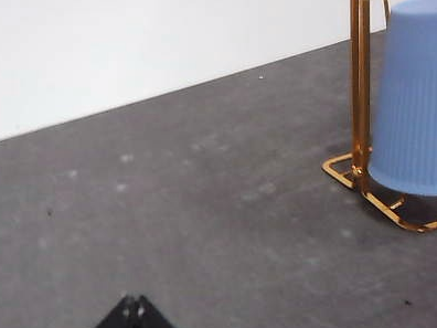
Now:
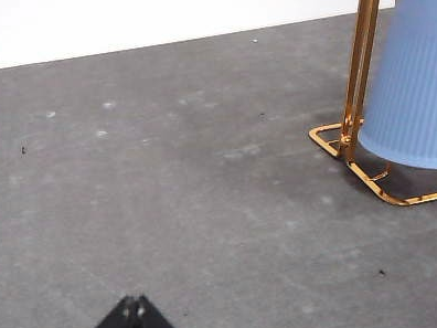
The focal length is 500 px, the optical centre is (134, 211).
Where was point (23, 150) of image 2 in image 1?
[49, 212]
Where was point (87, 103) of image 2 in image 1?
[106, 158]
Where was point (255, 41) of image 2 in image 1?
[261, 78]
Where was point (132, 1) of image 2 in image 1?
[139, 56]
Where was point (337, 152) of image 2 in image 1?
[351, 184]
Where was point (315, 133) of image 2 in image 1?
[328, 165]
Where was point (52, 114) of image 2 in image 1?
[73, 173]
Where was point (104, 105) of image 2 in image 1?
[122, 159]
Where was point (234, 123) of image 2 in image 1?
[248, 163]
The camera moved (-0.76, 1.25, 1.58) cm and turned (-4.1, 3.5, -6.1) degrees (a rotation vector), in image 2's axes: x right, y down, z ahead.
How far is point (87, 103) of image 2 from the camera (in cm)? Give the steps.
In image 1: (106, 158)
Lens distortion: small
Corrected for the turn = (106, 158) rotated by (4.1, -3.5, 6.1) degrees = (83, 117)
Parallax in y = 117 - 103 = 14 px
Pixels from centre = 117 - 211 = -94 px
Depth = (focal length * move down - pixels from centre * move ahead) / parallax = (500 * 1.25 - (-94) * 1.58) / 14 = (625 - (-148.52)) / 14 = 773.52 / 14 = 55.3 cm
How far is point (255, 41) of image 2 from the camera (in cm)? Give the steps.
In image 1: (261, 78)
Lens distortion: small
Corrected for the turn = (261, 78) rotated by (4.1, -3.5, 6.1) degrees = (247, 54)
Parallax in y = 54 - 41 = 13 px
Pixels from centre = 54 - 211 = -157 px
Depth = (focal length * move down - pixels from centre * move ahead) / parallax = (500 * 1.25 - (-157) * 1.58) / 13 = (625 - (-248.06)) / 13 = 873.06 / 13 = 67.2 cm
